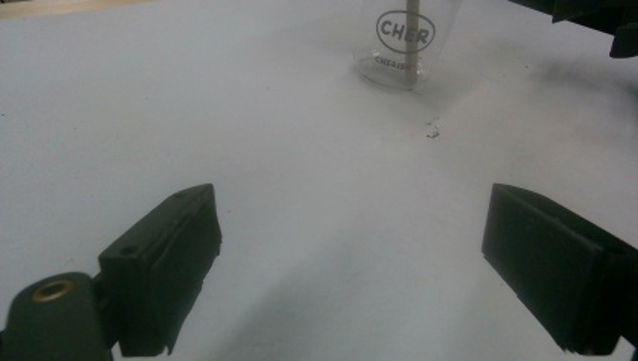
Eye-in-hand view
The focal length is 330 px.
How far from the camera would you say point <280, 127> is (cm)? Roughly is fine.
22
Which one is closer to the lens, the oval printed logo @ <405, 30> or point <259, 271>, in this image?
point <259, 271>
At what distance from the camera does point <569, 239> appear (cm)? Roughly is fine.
7
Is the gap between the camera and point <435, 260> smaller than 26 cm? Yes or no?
Yes
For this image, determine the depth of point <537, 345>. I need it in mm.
145
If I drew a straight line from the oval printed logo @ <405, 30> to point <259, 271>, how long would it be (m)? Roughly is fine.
0.19
